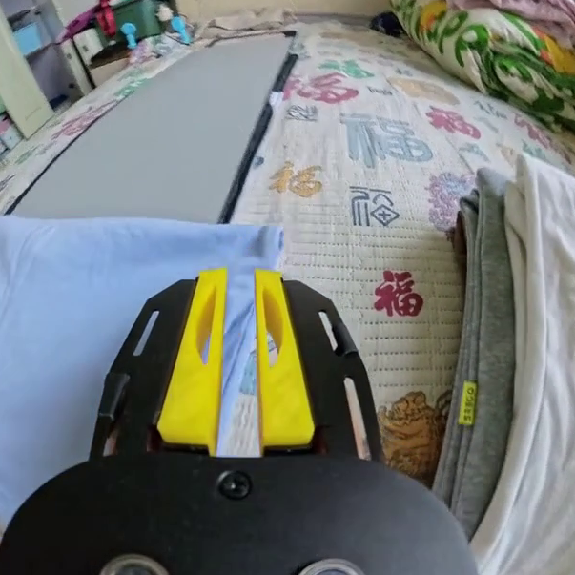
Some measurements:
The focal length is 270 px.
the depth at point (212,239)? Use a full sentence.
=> In this image, the depth of point (212,239) is roughly 36.1 centimeters.
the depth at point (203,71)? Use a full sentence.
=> In this image, the depth of point (203,71) is roughly 86.5 centimeters.
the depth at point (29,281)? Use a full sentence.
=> In this image, the depth of point (29,281) is roughly 31.7 centimeters.
